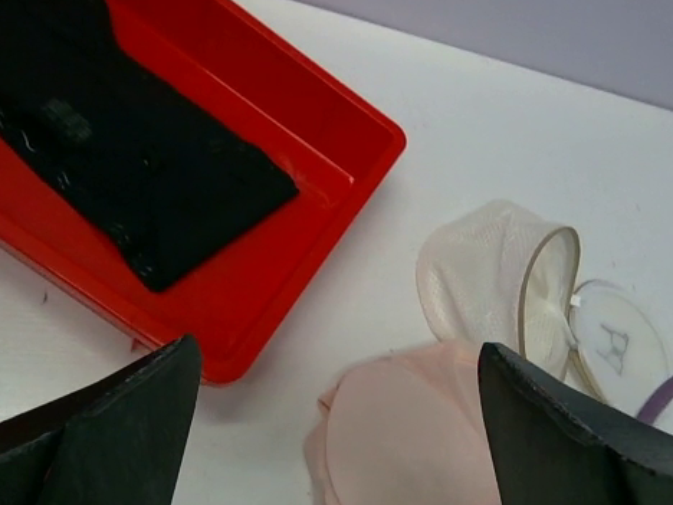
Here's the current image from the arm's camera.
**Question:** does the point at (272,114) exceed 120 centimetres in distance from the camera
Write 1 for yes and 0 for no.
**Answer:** 0

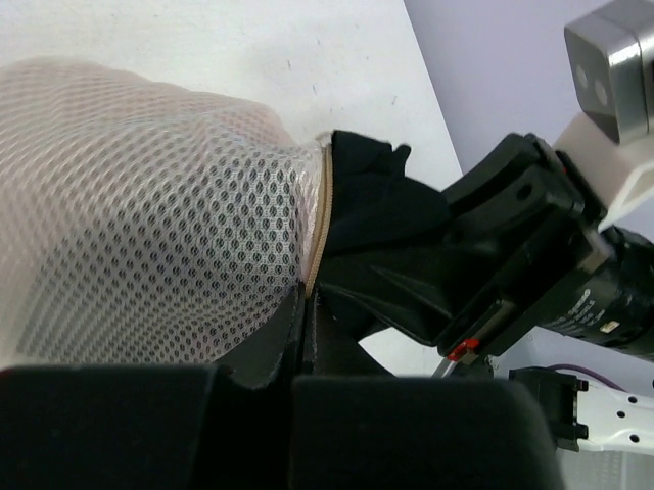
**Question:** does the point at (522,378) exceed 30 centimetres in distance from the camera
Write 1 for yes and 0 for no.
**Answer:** 1

